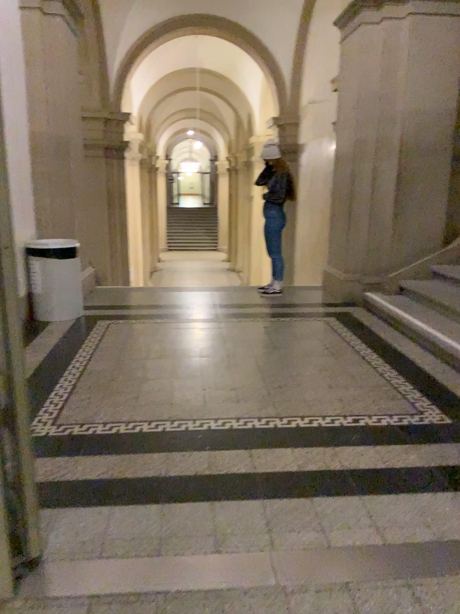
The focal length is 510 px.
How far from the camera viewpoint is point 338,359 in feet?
12.2

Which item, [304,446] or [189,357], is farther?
[189,357]

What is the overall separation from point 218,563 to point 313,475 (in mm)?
673

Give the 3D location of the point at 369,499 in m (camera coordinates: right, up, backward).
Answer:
(0.57, -0.80, -2.05)

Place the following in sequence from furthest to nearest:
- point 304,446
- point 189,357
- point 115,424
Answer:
point 189,357, point 115,424, point 304,446

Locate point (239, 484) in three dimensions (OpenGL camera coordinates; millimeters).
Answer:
(45, -781, -2148)

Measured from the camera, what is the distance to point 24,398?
1758 millimetres

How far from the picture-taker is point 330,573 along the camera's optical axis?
166 centimetres

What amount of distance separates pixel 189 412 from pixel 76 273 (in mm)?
2502

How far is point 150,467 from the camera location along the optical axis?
2268mm

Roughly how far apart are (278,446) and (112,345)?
6.35 ft

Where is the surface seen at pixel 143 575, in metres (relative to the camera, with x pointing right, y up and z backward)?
(-0.28, -0.89, -1.64)

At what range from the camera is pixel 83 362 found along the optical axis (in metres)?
3.60

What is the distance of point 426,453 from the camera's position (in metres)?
2.39

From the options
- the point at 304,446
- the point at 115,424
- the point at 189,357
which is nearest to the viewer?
the point at 304,446

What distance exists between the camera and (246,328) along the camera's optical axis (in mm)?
4492

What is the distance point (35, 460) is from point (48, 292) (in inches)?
104

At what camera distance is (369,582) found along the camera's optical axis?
162 cm

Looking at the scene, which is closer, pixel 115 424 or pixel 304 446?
pixel 304 446

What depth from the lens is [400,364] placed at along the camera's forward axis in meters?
3.59

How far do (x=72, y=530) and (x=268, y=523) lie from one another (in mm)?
726

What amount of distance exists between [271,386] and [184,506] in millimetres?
1307
